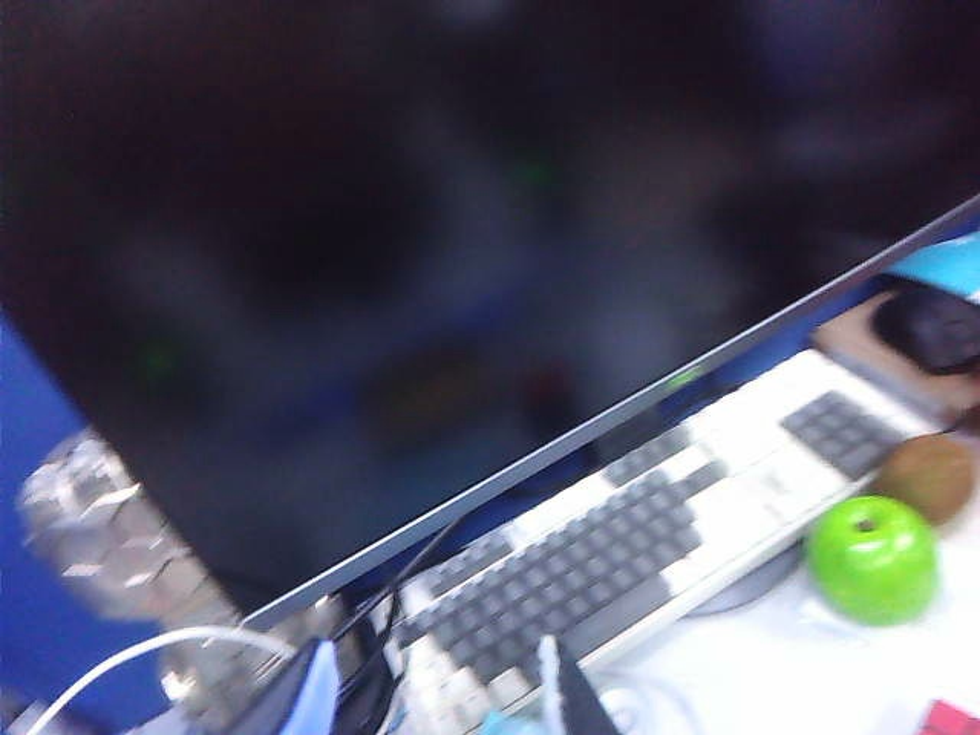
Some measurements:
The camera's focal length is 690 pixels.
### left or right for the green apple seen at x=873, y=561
The green apple seen at x=873, y=561? right.

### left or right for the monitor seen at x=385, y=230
The monitor seen at x=385, y=230? left.

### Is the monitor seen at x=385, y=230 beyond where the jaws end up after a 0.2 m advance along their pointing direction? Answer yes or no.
Yes

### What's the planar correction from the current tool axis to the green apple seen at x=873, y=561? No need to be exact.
Go 24 cm to the right and 23 cm down.

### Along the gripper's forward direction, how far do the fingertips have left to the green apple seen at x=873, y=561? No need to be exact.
About 26 cm, forward only.

